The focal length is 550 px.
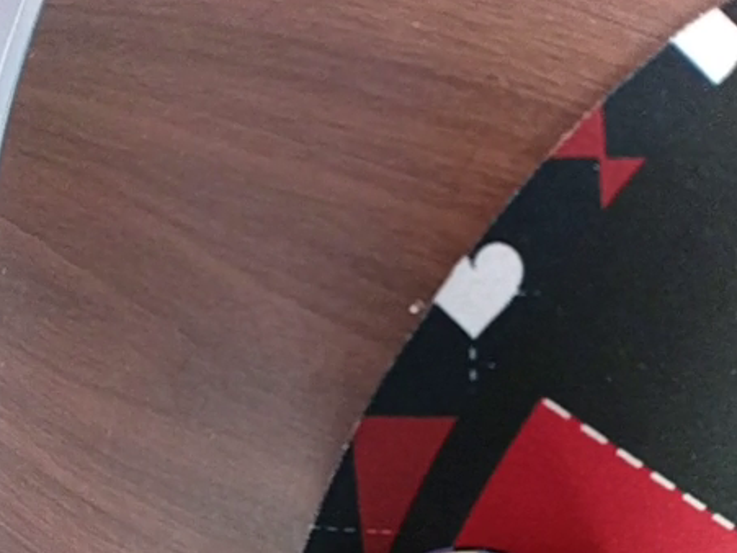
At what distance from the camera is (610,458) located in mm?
80

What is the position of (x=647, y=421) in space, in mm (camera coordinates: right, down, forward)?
(45, 23, 78)

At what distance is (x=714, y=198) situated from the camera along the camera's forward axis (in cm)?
7.5

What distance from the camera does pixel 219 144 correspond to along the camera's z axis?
100 millimetres

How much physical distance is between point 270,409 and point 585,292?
0.059 m

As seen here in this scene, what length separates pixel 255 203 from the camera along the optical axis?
9.8cm

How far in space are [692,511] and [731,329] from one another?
3.2 cm

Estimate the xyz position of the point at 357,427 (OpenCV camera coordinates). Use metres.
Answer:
(-0.002, 0.026, 0.091)

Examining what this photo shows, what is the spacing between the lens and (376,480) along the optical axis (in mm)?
91

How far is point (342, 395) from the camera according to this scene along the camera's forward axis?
0.094m

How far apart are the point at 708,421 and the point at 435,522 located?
0.050m

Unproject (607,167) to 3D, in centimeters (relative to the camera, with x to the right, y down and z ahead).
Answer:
(3.7, -1.8, 7.9)

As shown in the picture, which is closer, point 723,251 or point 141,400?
point 723,251

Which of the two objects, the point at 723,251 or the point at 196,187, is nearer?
the point at 723,251

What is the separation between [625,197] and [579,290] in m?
0.017

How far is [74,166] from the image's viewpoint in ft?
0.361

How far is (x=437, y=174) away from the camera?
89mm

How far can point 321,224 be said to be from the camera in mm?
95

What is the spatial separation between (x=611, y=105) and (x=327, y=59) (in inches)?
1.94

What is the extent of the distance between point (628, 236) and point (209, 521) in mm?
96

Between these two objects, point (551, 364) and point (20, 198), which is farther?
point (20, 198)
